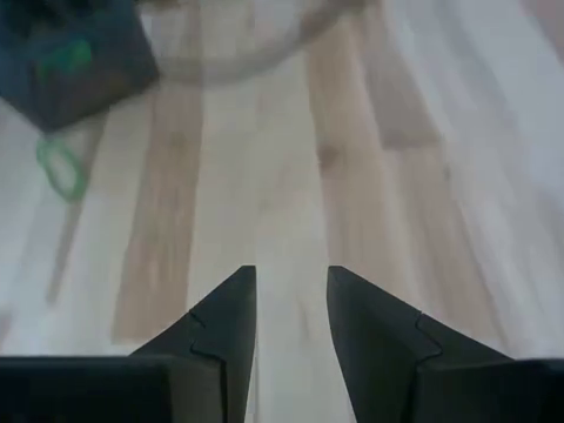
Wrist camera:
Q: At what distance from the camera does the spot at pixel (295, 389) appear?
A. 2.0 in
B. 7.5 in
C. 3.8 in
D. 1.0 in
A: B
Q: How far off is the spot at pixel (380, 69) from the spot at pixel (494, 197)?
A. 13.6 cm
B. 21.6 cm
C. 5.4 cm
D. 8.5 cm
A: A
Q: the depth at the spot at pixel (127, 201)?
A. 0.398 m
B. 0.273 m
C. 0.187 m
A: B
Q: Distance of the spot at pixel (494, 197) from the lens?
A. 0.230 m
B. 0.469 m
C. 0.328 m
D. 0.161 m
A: A
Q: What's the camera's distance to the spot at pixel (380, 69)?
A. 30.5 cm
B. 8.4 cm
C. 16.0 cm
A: A
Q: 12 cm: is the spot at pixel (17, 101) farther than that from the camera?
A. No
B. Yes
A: B
